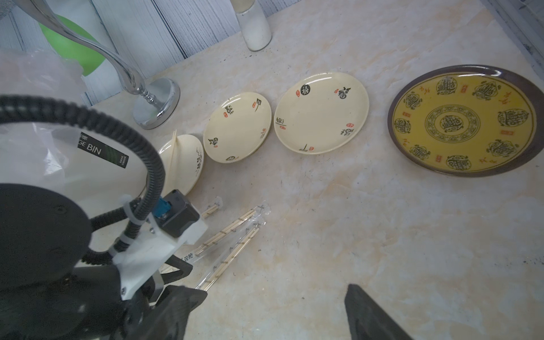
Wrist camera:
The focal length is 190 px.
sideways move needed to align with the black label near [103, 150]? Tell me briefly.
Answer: 304mm to the left.
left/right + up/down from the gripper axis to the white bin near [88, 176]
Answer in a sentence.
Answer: It's 316mm to the left and 53mm down in the gripper's frame.
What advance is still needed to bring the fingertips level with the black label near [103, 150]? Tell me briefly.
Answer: Roughly 269mm.
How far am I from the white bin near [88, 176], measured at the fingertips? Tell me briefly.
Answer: Approximately 397mm.
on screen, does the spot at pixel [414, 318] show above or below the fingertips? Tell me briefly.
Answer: The spot at pixel [414, 318] appears below the fingertips in the photo.
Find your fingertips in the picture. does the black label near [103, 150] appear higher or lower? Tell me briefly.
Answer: The black label near [103, 150] is higher in the picture.
